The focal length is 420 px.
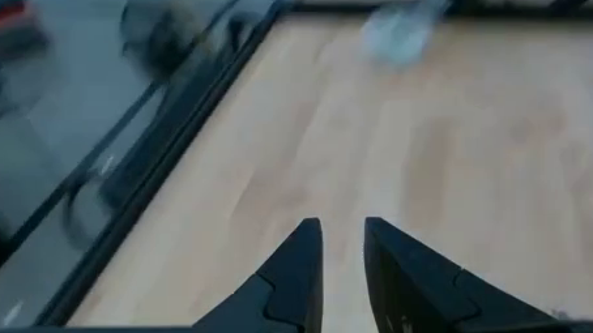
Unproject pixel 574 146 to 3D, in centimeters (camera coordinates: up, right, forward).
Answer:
(2.4, 34.1, 51.1)

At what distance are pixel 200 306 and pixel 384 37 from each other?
491 mm

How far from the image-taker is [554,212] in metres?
0.449

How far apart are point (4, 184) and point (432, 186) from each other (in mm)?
2143

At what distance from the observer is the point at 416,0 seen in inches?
29.88

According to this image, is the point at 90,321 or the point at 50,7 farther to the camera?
the point at 50,7

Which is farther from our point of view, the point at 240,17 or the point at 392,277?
the point at 240,17

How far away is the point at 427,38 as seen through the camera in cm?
72.9

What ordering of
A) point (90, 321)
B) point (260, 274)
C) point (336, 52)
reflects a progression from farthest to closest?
point (336, 52) → point (90, 321) → point (260, 274)

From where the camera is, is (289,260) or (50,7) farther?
(50,7)

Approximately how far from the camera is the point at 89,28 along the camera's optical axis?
310.6cm

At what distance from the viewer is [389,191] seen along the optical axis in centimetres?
49.9

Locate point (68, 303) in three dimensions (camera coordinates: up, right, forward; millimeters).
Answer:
(-141, -235, 438)

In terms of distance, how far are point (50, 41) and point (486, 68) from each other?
327.8 centimetres

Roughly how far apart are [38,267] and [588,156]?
5.898 ft

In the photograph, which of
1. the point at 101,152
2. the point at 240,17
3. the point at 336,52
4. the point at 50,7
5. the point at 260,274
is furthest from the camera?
the point at 50,7

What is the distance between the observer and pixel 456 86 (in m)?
0.623

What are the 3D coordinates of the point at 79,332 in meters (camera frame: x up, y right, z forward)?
(-0.014, -0.018, 0.036)

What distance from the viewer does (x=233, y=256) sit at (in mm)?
463

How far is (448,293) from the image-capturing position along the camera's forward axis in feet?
0.219

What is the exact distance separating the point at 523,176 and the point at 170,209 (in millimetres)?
423

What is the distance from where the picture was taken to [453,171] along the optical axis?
0.508 m

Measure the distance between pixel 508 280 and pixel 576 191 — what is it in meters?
0.149
